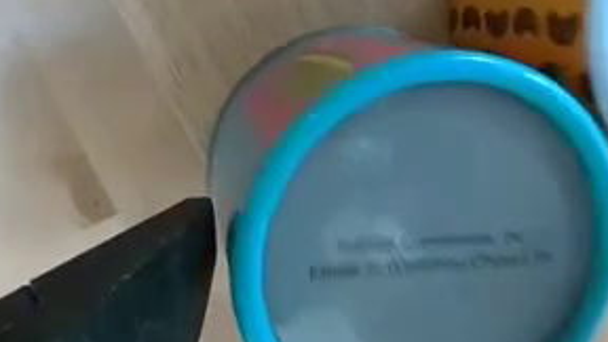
> What distance is there between the spot at pixel (176,288) and the blue-rimmed can located at (421,239)? No need to be exact. Tell me briefly.
approx 4 cm
> what is distance of the blue-rimmed can located at (421,239) to the camera
No need to be exact. Tell me briefly.
Approximately 11 cm.
> Please identify which of the spot at pixel (446,5) and the spot at pixel (176,288) is nearest the camera. Answer in a sentence.
The spot at pixel (176,288) is nearer.
> Say how much deeper the spot at pixel (110,229) sits than the spot at pixel (387,13). No need to be exact. Tell me briefly.
Around 4 cm, I think.
> Does the spot at pixel (393,85) sit beyond the 12 cm mark from the camera? Write 1 for yes and 0 for no.
0
